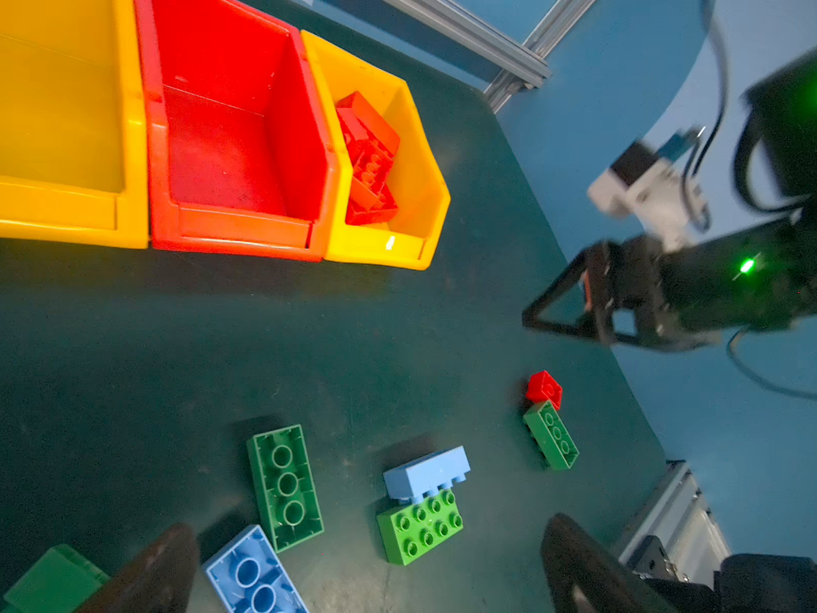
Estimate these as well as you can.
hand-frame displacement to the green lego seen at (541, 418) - Right 19.6 cm, down 15.4 cm, forward 23.2 cm.
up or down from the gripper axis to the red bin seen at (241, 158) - Up.
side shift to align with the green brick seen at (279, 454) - Left 5.3 cm.
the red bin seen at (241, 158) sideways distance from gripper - Left 10.5 cm.
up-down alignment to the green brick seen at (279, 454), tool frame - Down 7.5 cm.
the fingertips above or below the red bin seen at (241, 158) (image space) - Below.
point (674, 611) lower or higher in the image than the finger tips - Lower.
